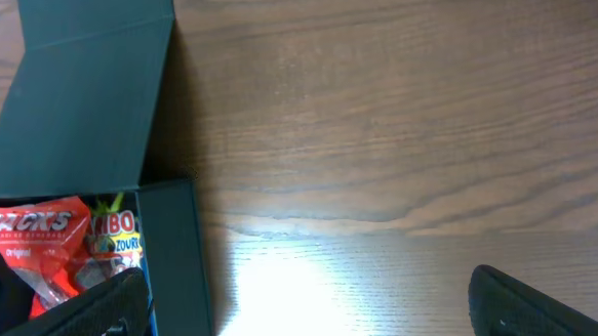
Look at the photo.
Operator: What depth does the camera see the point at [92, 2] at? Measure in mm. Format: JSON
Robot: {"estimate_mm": 363}
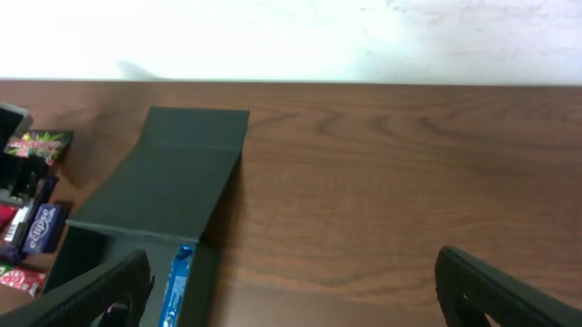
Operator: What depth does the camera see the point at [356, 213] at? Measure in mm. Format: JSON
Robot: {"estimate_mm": 435}
